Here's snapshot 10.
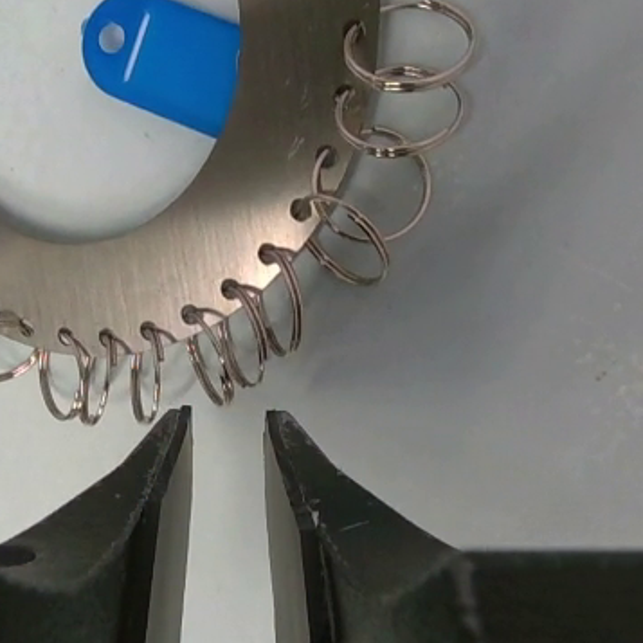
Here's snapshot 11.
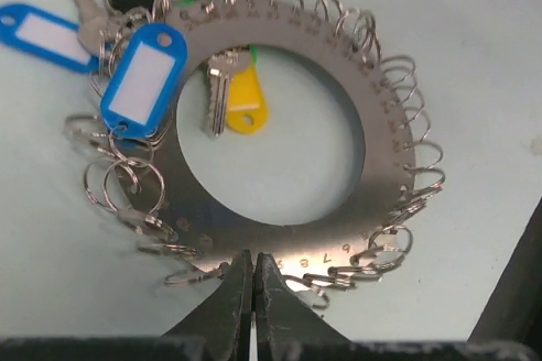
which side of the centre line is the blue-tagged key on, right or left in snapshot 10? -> left
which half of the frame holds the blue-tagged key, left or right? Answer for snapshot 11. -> left
